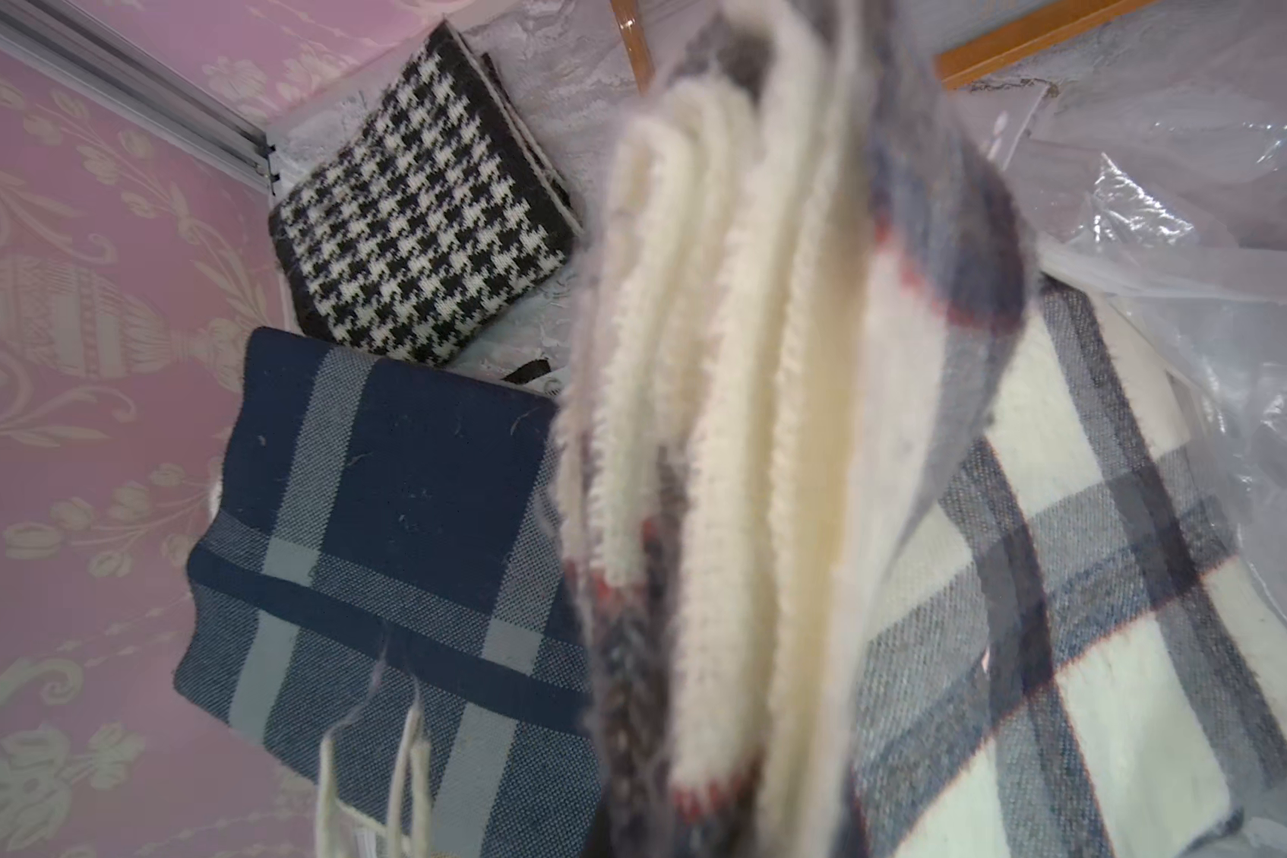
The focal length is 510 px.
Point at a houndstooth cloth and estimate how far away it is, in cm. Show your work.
Pixel: (429, 223)
Opposite edges: (345, 146), (505, 306)
Span in the image = sqrt((505 - 345)^2 + (306 - 146)^2) = 226 px
True span: about 17.6 cm
Distance = focal length * true span / span in the image = 510 * 17.6 / 226 = 39.7 cm
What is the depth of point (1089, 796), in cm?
16.8
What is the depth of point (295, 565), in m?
0.297
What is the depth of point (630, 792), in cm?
7.1
